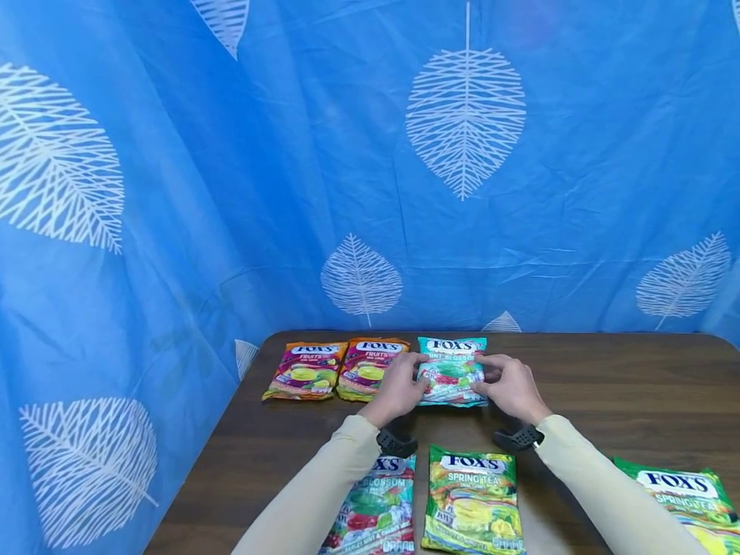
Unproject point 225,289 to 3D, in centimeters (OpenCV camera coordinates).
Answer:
(-27.2, 2.5, 71.9)

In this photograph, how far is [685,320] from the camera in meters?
0.682

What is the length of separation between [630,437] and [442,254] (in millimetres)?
456

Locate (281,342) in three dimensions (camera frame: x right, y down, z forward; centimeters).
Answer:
(-19.4, 16.0, 82.4)

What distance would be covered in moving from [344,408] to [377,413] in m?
0.175

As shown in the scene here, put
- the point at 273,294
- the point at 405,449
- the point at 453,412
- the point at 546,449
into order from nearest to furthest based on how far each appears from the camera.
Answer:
the point at 546,449, the point at 405,449, the point at 453,412, the point at 273,294

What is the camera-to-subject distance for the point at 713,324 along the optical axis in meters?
0.672

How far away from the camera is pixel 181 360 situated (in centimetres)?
60.1

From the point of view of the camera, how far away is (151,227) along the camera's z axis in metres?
0.556

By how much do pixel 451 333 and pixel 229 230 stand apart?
0.519 meters

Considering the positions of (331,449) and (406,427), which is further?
(406,427)

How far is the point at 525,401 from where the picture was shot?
0.489m

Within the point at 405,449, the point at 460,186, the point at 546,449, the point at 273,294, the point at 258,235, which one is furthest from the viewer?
the point at 273,294

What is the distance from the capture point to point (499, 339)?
771mm

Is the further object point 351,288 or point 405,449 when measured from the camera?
point 351,288

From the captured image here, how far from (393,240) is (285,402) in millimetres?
389

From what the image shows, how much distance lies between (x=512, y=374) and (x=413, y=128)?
436 mm

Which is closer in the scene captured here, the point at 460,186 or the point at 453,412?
the point at 460,186

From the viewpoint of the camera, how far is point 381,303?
76.8 centimetres

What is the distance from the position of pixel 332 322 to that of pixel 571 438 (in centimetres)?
54.3

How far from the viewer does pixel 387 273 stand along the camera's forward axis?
715 millimetres

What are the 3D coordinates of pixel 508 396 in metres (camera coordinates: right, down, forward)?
(0.201, 0.193, 0.507)

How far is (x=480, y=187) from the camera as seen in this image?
559 mm
